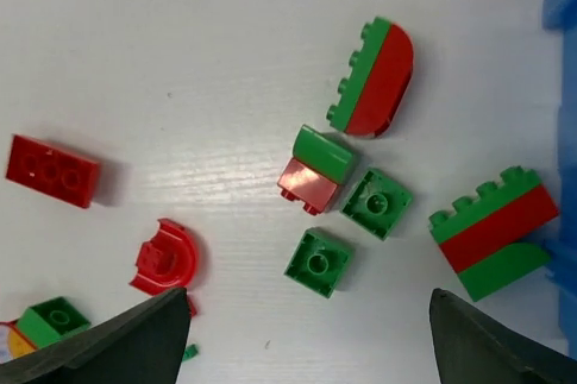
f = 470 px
Query: From this view, does the small green plastic brick at column 377, row 203 appear wider than 2.5 inches? Yes or no?
Result: No.
Query: the move from the small green plastic brick at column 377, row 203 to the small green lego at column 321, row 155 in camera left/right, up/down, forward/back? In inches, please.
Result: 1.3 inches to the left, 1.0 inches up, 1.0 inches back.
Query: With the gripper camera view in mind, would the small green lego at column 321, row 155 be narrower than 2 inches? Yes or no?
Result: Yes.
